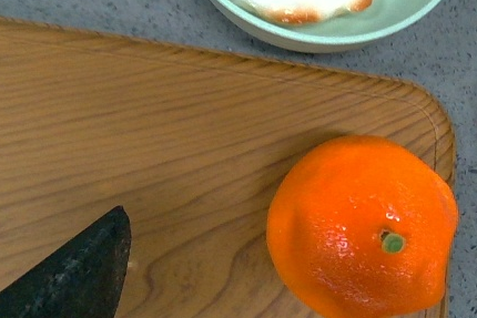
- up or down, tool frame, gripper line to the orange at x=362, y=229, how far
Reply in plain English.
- The orange at x=362, y=229 is 1.4 inches down.
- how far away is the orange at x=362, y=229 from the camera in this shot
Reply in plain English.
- 6.0 inches, roughly.
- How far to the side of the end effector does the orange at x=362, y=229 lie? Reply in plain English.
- Probably 0.9 inches to the right.
